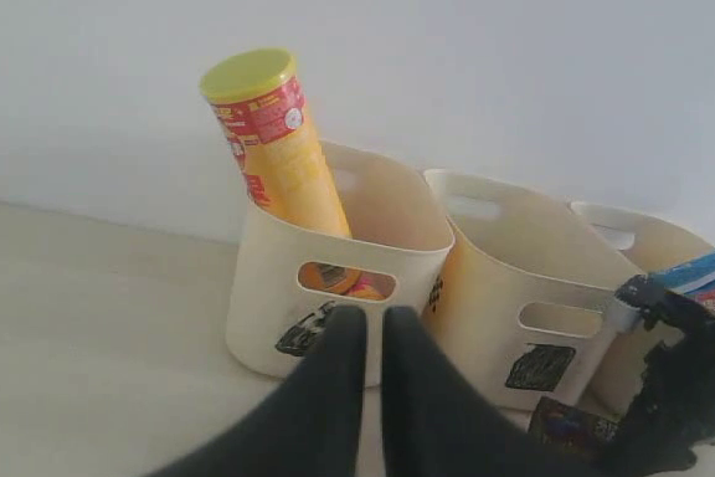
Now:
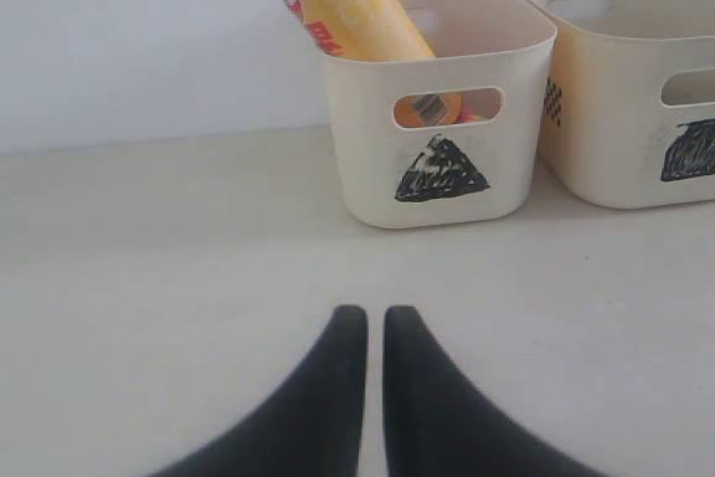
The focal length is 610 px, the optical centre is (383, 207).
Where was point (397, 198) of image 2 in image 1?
[277, 347]
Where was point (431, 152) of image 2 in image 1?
[321, 314]
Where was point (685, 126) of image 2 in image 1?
[533, 345]
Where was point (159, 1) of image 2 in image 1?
[108, 91]
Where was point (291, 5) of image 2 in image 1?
[236, 154]
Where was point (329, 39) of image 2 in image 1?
[261, 191]
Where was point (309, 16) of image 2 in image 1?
[250, 169]
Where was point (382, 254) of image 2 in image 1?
[249, 393]
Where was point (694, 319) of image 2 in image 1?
out of view
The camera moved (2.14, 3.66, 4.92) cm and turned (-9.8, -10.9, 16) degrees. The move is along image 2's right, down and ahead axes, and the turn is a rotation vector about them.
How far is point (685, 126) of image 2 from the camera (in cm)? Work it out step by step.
Same point in image 1: (533, 345)
Lens distortion: small
Corrected for the turn = (533, 345) rotated by (9.8, 10.9, -16) degrees = (679, 180)
Shift in y = 180 - 126 = 54 px
Pixels from centre = 180 - 207 = -27 px
Depth = (focal length × move down - pixels from centre × move ahead) / shift = (610 × 3.66 - (-27) × 4.92) / 54 = (2232.6 - (-132.84)) / 54 = 2365.44 / 54 = 43.8 cm
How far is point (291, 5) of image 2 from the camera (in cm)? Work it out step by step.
Same point in image 1: (236, 154)
Lens distortion: small
Corrected for the turn = (236, 154) rotated by (9.8, 10.9, -16) degrees = (328, 77)
Shift in y = 77 - 5 = 72 px
Pixels from centre = 77 - 207 = -130 px
Depth = (focal length × move down - pixels from centre × move ahead) / shift = (610 × 3.66 - (-130) × 4.92) / 72 = (2232.6 - (-639.6)) / 72 = 2872.2 / 72 = 39.9 cm
